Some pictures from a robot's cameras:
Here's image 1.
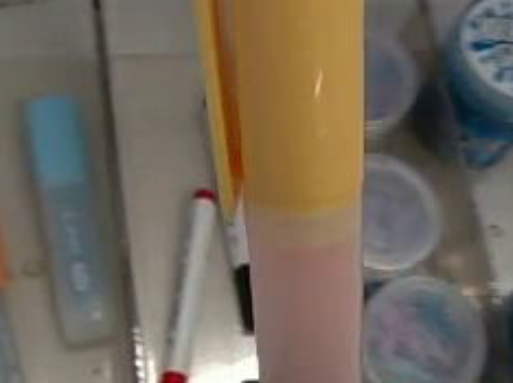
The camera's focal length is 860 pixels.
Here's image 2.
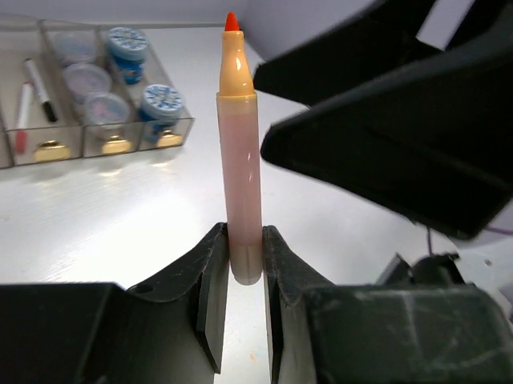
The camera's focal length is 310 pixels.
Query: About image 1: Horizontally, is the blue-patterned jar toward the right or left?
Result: right
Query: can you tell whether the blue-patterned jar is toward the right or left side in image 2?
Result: left
